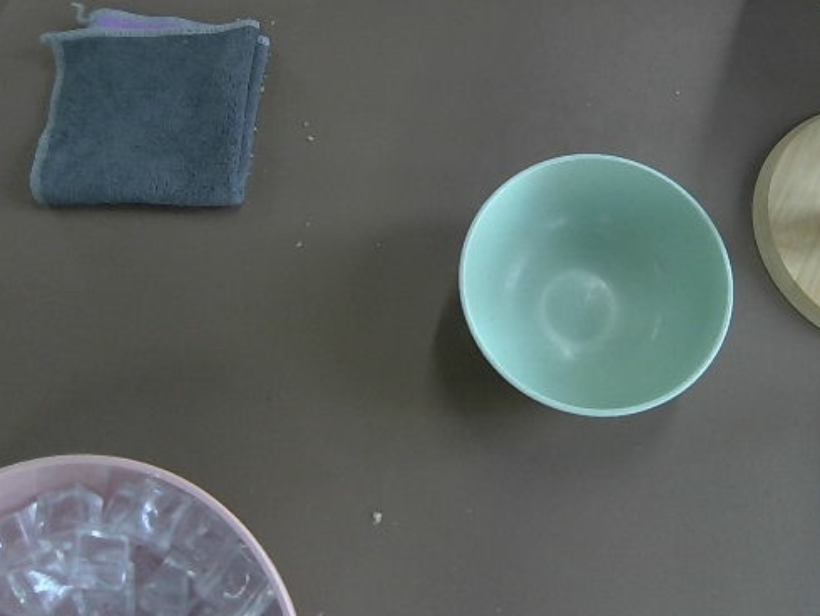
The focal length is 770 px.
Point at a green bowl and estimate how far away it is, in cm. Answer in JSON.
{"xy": [594, 268], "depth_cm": 43.0}
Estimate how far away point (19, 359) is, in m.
0.429
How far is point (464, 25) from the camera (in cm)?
49.8
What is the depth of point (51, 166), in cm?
45.3
